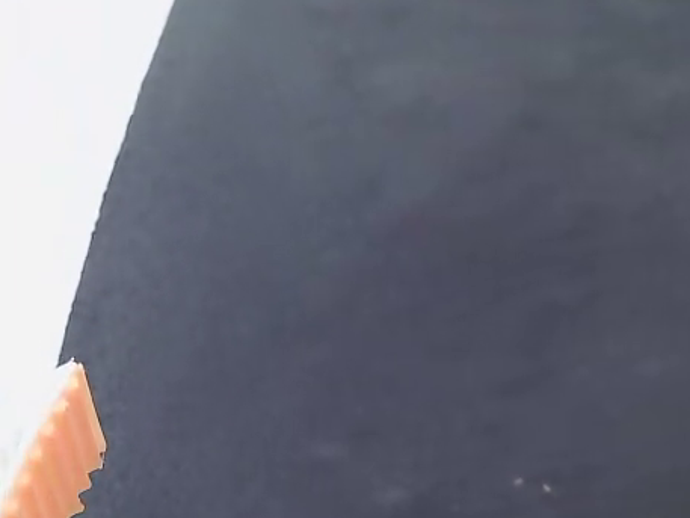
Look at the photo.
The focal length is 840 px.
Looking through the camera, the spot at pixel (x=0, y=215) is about sixty-one centimetres away.
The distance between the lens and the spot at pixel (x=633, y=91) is sixty-seven centimetres.
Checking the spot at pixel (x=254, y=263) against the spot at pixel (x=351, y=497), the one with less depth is the spot at pixel (x=351, y=497).
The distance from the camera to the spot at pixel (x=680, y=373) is forty-eight centimetres.
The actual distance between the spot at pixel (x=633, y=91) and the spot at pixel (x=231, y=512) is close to forty-eight centimetres.
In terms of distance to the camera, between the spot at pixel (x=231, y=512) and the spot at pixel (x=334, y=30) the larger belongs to the spot at pixel (x=334, y=30).
